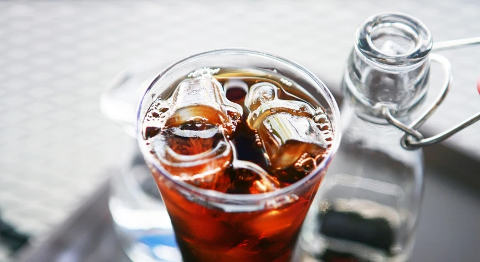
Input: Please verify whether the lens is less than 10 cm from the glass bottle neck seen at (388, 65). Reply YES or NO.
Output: NO.
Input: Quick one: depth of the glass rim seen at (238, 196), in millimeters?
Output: Around 249 mm.
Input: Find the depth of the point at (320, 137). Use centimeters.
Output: Close to 28.0 cm.
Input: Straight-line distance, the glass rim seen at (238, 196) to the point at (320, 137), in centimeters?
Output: ~4.9 cm
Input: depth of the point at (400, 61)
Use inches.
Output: Looks like 11.5 in.
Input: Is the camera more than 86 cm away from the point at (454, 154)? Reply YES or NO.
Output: NO.
